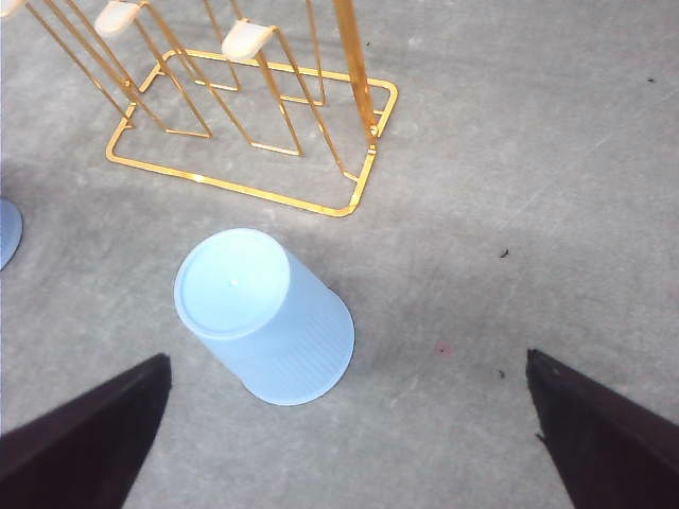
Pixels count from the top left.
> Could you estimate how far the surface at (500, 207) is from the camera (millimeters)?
Roughly 340 mm from the viewpoint.
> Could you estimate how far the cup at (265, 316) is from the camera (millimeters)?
Roughly 217 mm from the viewpoint.
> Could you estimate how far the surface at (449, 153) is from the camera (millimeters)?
Roughly 365 mm from the viewpoint.
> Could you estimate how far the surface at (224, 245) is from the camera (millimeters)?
Roughly 234 mm from the viewpoint.
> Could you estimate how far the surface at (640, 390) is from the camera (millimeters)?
Roughly 277 mm from the viewpoint.
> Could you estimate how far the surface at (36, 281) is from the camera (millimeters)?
Roughly 375 mm from the viewpoint.
